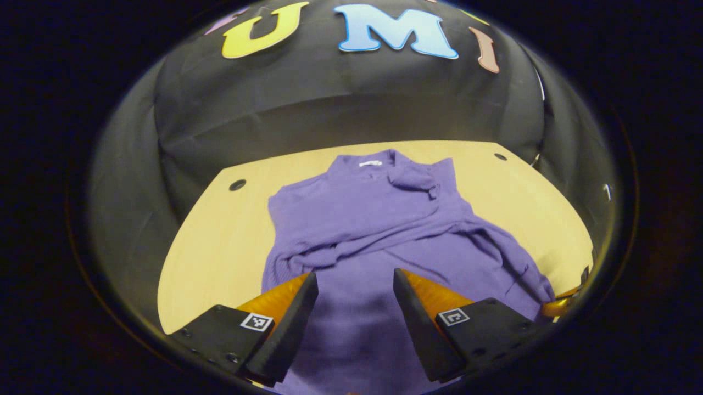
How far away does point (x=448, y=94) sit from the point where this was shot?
0.418 m

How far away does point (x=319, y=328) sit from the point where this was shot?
0.147 m

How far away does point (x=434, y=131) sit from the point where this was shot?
0.525 m

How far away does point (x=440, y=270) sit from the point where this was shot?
0.191 m

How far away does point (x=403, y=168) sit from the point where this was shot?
0.323 m

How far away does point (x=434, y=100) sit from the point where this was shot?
0.440 m

